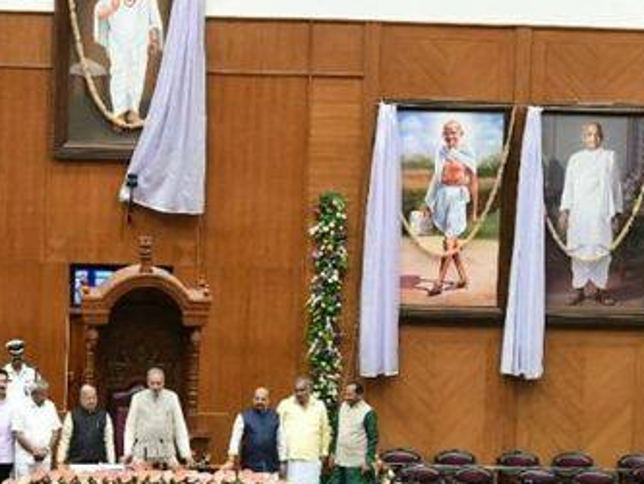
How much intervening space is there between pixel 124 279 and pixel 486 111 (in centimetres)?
523

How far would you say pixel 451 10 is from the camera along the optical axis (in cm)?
3022

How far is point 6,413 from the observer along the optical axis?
2645cm

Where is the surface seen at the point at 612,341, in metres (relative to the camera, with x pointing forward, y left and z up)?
(30.64, -3.59, -1.24)

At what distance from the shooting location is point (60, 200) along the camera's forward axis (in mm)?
29742

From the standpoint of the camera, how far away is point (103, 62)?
29758mm

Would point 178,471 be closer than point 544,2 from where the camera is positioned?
Yes

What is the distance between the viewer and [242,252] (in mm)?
30038

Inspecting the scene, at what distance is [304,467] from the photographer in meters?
27.1

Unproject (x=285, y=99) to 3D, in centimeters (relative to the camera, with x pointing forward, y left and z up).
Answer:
(3004, 45, 174)

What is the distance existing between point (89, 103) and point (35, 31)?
1085 millimetres

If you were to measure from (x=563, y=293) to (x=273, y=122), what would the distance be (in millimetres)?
4182

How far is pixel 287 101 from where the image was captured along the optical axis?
1183 inches

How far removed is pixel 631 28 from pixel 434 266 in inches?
149

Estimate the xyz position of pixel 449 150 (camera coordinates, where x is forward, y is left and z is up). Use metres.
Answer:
(30.25, -1.56, 1.13)

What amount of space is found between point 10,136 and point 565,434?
7.77 meters

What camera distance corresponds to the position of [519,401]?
30508 mm

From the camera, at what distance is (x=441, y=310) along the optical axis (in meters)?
30.3

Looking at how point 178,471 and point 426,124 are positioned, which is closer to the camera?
point 178,471

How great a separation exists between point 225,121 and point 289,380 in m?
3.27
